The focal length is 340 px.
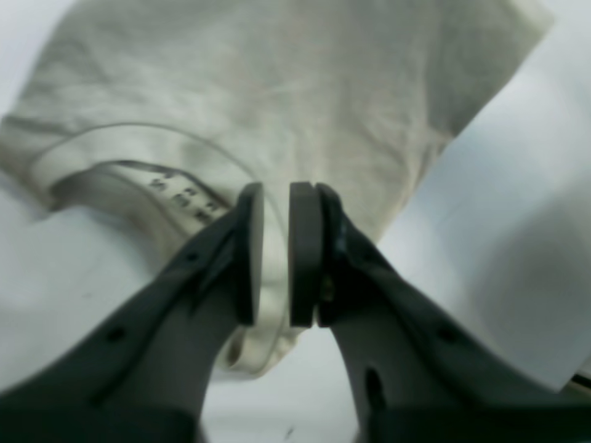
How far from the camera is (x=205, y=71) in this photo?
0.668 feet

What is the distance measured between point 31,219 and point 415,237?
0.226 meters

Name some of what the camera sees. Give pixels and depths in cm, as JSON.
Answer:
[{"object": "t-shirt", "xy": [265, 105], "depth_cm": 20.2}]

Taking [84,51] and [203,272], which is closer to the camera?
[203,272]

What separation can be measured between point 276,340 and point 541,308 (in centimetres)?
16.8

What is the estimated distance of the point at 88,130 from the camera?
19.2 centimetres

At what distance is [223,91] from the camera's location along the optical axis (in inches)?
7.93

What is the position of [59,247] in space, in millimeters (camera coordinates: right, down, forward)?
(-136, 15, 187)

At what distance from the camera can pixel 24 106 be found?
0.624ft

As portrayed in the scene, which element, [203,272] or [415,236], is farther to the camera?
[415,236]

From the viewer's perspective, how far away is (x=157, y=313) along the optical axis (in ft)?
0.210

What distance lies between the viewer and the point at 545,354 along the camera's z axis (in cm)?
21.2

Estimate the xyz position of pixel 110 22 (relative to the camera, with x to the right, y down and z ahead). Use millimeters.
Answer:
(-112, -120, 198)

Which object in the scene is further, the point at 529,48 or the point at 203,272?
the point at 529,48

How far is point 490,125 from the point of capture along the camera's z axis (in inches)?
8.30

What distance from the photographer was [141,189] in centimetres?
18.6

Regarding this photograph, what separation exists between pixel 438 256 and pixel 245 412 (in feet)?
0.476

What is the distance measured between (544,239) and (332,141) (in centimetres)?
14.9
